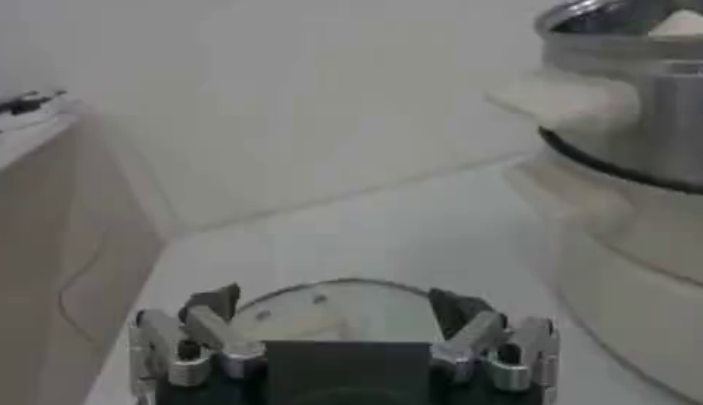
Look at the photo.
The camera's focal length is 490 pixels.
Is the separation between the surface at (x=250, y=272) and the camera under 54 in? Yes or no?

Yes.

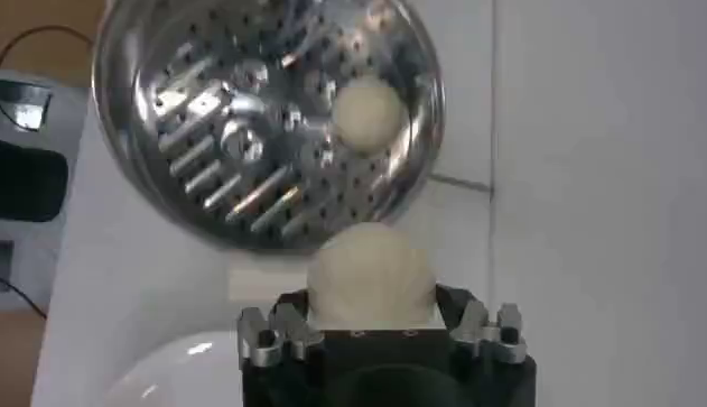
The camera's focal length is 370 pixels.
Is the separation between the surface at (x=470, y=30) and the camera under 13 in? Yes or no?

No.

